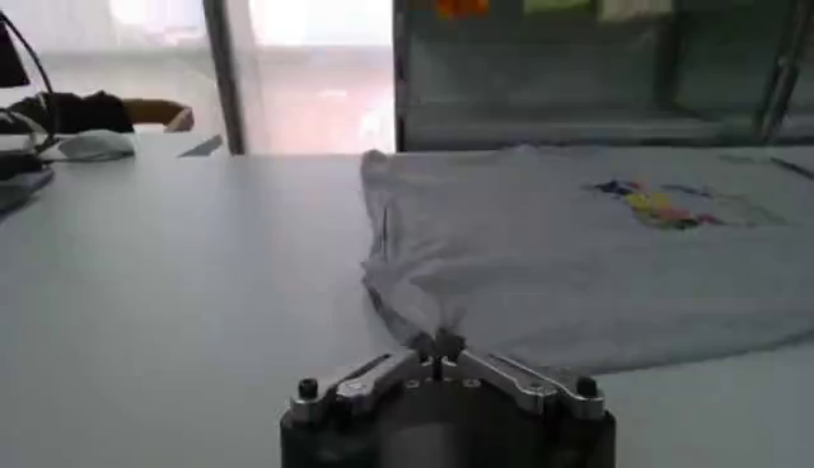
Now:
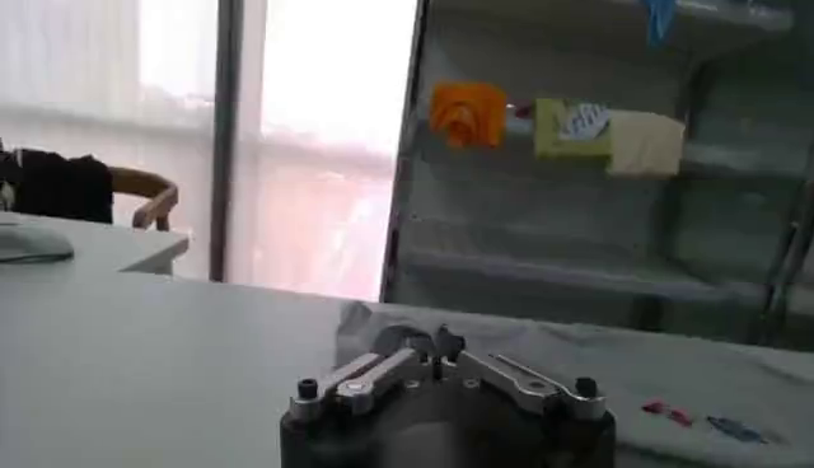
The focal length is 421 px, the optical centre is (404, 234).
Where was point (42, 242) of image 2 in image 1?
[108, 141]
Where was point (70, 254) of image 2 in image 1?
[131, 151]
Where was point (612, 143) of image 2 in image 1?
out of view
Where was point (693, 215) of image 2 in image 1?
[693, 57]
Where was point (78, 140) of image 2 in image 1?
[85, 78]
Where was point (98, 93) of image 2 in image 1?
[90, 25]
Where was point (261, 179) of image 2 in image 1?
[266, 90]
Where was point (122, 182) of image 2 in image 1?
[138, 112]
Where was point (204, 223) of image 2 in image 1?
[221, 142]
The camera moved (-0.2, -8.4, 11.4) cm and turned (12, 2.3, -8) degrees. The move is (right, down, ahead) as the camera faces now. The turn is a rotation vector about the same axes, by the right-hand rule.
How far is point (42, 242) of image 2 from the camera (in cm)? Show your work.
Match in image 1: (108, 141)
Lens distortion: small
Without the rotation = (108, 141) rotated by (-12, -2.3, 8) degrees = (103, 188)
Parallax in x = 103 − 42 = 61 px
Pixels from centre = 103 − 404 = -301 px
Depth = (focal length × move right − pixels from centre × move ahead) ÷ parallax = (421 × (-0.2) − (-301) × 11.4) ÷ 61 = (-84.2 − (-3431.4)) ÷ 61 = 3347.2 ÷ 61 = 54.9 cm
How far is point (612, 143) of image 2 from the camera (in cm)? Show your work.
Match in image 1: out of view, so can't triangulate
Depth ≈ 101.6 cm
